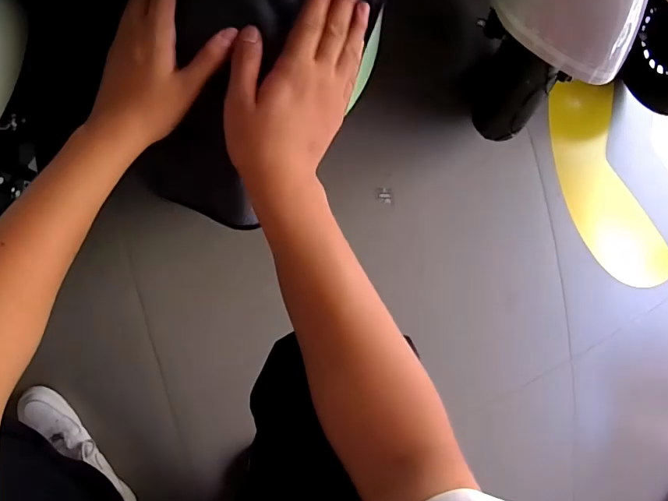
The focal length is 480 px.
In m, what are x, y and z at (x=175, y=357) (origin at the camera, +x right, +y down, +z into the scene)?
(-0.256, 0.181, 0.749)

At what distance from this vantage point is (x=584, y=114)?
3.718 ft

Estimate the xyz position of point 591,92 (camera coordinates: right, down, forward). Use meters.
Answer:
(0.698, -0.391, 1.089)

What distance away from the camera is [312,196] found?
1.214ft

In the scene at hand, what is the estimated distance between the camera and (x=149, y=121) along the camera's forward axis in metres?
0.34

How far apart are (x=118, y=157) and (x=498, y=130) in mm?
620

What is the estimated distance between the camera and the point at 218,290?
76.1cm

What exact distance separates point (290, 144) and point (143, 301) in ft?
1.64

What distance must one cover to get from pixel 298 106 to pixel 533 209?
0.74 metres

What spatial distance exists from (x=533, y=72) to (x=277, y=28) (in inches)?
17.29

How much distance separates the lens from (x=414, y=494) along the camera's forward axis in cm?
30.7

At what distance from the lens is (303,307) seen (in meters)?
0.37

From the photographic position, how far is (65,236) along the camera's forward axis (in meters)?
0.30

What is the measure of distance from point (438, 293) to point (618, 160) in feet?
1.96

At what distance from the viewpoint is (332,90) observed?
0.37 metres

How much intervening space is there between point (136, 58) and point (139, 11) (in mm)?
50

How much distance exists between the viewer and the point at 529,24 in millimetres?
522

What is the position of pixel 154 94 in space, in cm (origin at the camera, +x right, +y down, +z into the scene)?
(-13.4, -11.9, 33.2)
